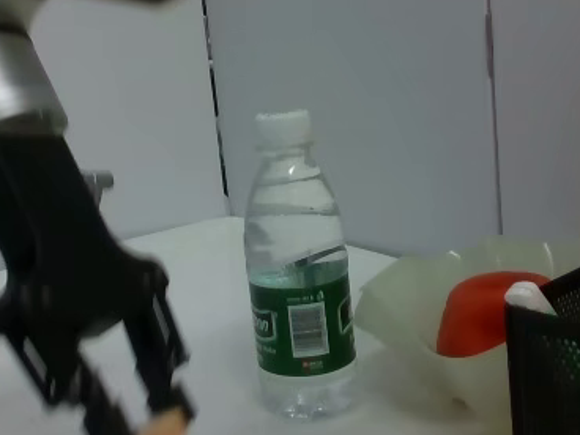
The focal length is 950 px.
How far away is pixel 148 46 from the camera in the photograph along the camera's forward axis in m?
1.02

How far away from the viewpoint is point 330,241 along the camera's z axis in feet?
1.79

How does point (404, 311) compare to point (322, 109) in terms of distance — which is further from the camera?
point (322, 109)

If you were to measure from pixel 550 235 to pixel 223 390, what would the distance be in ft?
0.91

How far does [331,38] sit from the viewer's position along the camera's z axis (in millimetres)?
881

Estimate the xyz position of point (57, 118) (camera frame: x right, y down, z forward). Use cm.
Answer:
(-10.6, -4.5, 42.8)

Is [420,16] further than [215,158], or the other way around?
[215,158]

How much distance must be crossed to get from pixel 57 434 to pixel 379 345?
0.23 m

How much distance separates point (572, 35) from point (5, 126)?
0.42 meters

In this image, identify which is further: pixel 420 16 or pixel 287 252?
pixel 420 16

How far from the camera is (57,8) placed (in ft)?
3.14

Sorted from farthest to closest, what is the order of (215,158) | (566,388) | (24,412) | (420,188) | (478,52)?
(215,158) > (420,188) > (478,52) > (24,412) > (566,388)

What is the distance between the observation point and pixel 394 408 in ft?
1.88

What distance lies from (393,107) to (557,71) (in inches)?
7.00

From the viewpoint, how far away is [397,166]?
847mm

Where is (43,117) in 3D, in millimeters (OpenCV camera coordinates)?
(-110, -45, 420)

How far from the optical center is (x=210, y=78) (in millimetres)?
1059

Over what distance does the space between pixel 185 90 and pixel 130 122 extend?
7.3 centimetres

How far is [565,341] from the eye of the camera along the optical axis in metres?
0.39

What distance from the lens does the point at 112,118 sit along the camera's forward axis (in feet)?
3.31

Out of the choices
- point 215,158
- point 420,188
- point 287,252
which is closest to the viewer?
point 287,252

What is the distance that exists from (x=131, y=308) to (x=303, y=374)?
170 millimetres

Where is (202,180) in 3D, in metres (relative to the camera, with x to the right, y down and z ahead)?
(-0.099, -0.042, 1.077)
